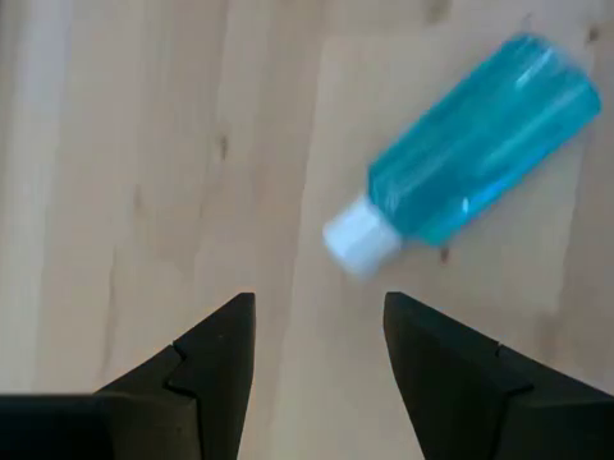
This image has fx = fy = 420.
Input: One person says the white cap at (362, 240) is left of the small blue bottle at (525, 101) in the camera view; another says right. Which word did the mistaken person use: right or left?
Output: Right
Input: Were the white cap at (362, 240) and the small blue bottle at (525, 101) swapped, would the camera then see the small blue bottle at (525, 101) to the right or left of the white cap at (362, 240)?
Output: Left
